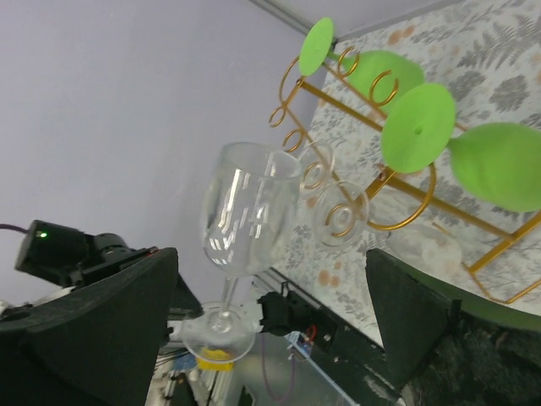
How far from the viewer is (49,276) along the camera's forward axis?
38.8 cm

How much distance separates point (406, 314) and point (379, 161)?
69.1cm

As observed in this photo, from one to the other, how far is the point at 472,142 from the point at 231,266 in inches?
9.54

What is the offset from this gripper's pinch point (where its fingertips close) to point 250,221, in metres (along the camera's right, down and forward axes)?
(-0.015, -0.009, 0.072)

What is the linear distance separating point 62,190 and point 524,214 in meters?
0.93

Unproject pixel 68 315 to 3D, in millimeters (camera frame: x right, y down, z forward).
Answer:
(-44, 23, 70)

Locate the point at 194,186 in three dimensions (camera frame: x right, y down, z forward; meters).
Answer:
(-0.223, -0.058, 0.940)

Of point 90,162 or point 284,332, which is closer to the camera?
point 284,332

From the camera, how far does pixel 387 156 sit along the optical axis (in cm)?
29.6

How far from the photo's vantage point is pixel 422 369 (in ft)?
0.30

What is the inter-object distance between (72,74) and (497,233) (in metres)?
0.88

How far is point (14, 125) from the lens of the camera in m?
0.72

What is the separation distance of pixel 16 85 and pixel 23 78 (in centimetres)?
2.0

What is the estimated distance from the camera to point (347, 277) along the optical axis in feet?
2.46

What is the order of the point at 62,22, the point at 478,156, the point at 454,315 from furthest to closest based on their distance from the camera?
the point at 62,22 → the point at 478,156 → the point at 454,315

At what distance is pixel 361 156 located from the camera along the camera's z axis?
0.80 meters

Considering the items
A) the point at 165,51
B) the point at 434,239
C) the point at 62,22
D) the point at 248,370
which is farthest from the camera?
the point at 248,370

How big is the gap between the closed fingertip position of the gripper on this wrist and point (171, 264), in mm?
44

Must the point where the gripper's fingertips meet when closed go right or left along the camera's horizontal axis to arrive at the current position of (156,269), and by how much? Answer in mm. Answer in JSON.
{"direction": "left", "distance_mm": 41}

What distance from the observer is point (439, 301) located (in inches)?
3.19

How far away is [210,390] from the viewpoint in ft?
3.69

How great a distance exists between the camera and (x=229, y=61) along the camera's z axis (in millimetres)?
916

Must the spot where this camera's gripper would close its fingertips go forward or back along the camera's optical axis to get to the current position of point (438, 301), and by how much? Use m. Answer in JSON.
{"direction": "back", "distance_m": 0.068}

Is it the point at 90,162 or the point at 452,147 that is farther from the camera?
the point at 90,162

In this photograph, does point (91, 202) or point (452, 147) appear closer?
point (452, 147)

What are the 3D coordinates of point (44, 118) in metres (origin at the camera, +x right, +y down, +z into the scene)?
(-0.518, -0.199, 0.739)

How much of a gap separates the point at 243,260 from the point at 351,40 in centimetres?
90.3
